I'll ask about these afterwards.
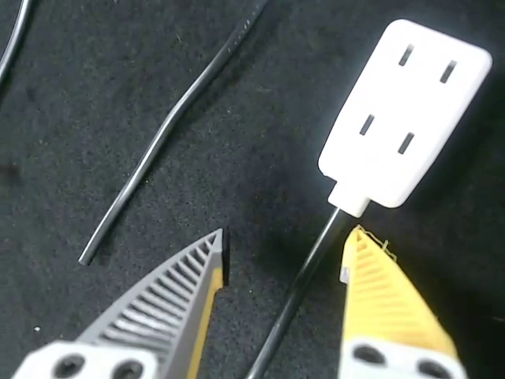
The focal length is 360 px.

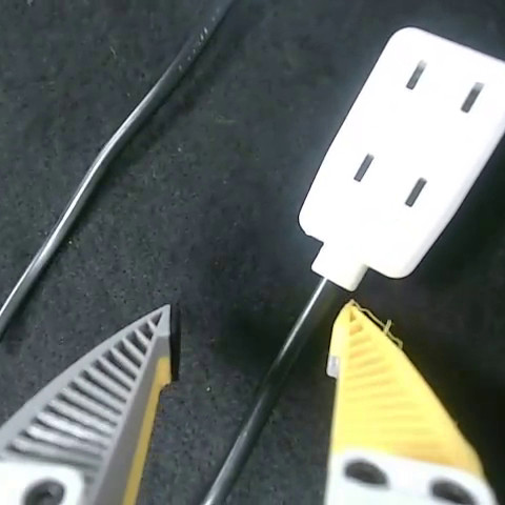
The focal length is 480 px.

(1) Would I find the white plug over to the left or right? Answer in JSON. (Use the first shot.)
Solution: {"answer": "right"}
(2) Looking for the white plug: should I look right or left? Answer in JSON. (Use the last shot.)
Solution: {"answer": "right"}
